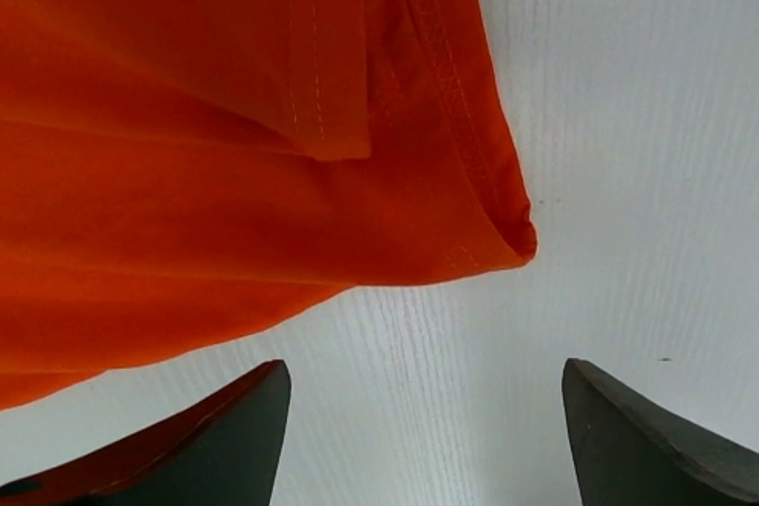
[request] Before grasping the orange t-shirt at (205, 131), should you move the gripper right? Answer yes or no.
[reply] no
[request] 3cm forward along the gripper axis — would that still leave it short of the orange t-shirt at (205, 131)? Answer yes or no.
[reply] yes
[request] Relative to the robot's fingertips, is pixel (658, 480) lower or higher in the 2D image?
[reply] lower
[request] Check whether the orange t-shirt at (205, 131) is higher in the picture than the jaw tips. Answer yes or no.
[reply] yes
